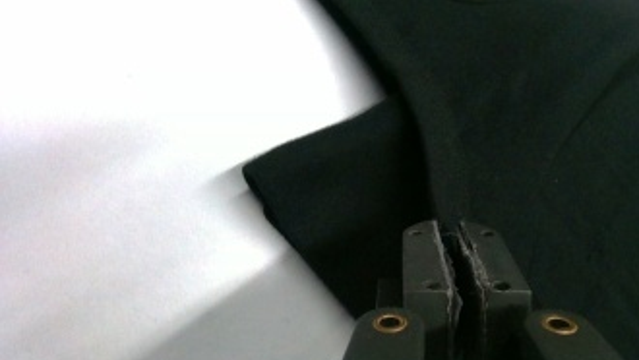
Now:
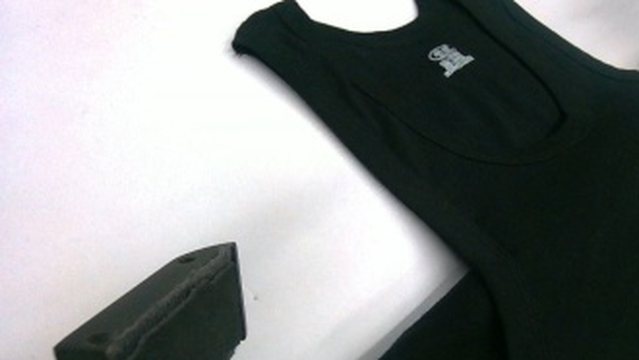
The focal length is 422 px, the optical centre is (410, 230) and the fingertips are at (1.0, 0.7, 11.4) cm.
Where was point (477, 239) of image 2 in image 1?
[397, 44]
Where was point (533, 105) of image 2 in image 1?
out of view
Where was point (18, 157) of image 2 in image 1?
out of view
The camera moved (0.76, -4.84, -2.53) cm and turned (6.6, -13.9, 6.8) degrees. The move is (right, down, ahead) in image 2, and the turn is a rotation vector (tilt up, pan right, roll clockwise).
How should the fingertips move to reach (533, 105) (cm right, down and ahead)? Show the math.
Same point in image 1: out of view, so can't triangulate
Estimated depth ≈ 27.1 cm
Right of the camera = (x - centre x) · depth / focal length = (533 - 410) · 27.1 / 422 = 7.9 cm
Down from the camera = (y - centre y) · depth / focal length = (105 - 230) · 27.1 / 422 = -8.0 cm
From the fingertips = (right, down, depth) - fingertips = (7.9, -8.0, 27.1) - (1.0, 0.7, 11.4) = (6.9, -8.7, 15.7) cm
Between the fingers? no
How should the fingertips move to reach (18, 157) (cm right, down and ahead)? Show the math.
Same point in image 1: out of view, so can't triangulate
Estimated depth ≈ 17.1 cm
Right of the camera ≈ -16.1 cm
Down from the camera ≈ -3.0 cm
From the fingertips = (right, down, depth) - fingertips = (-16.1, -3.0, 17.1) - (1.0, 0.7, 11.4) = (-17.1, -3.7, 5.7) cm
Between the fingers? no
